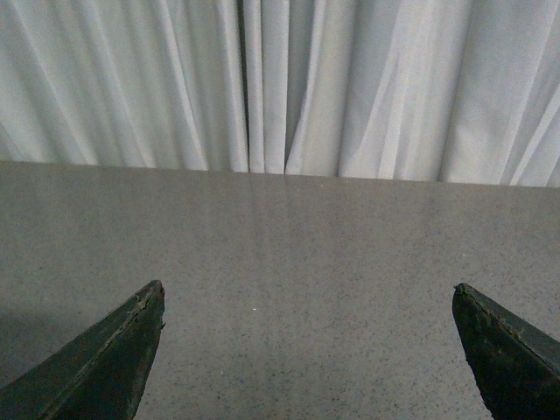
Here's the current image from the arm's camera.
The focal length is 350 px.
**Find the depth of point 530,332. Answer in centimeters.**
7.6 cm

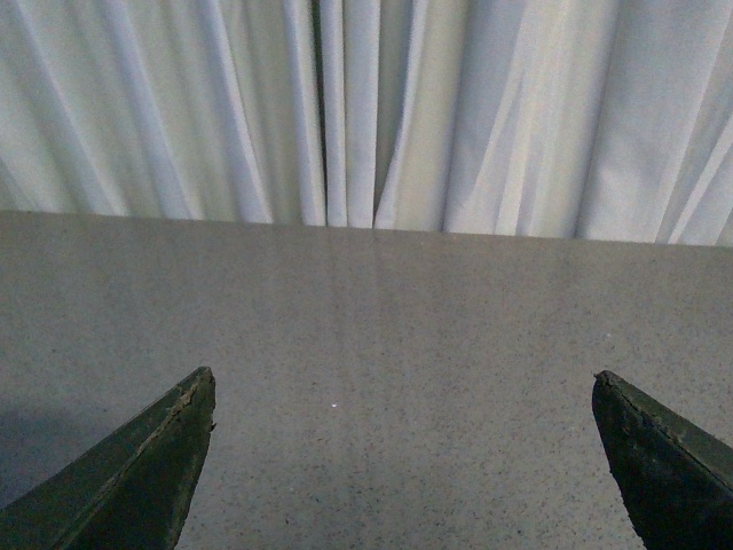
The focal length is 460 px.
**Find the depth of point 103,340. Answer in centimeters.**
47.6 cm

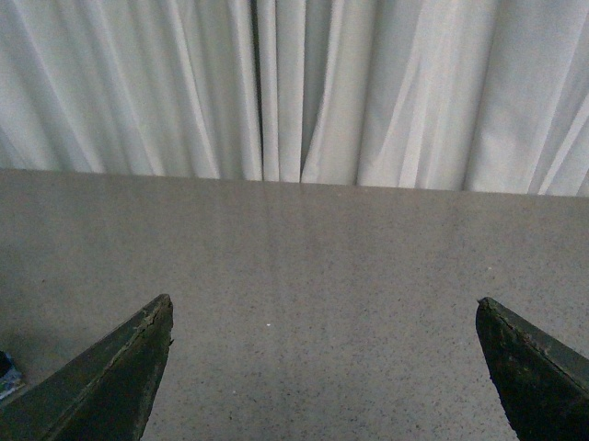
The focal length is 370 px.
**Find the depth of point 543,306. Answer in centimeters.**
39.7 cm

